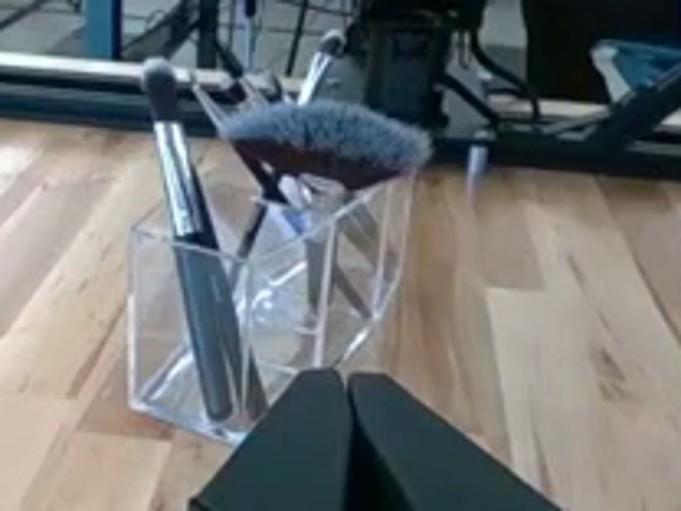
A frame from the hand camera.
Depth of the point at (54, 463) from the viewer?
38.5 cm
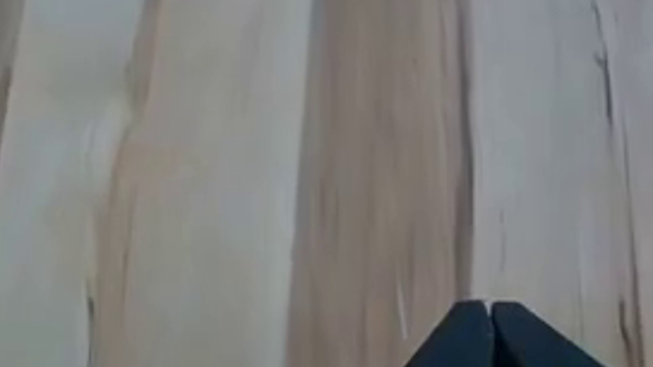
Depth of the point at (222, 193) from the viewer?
20.0 cm
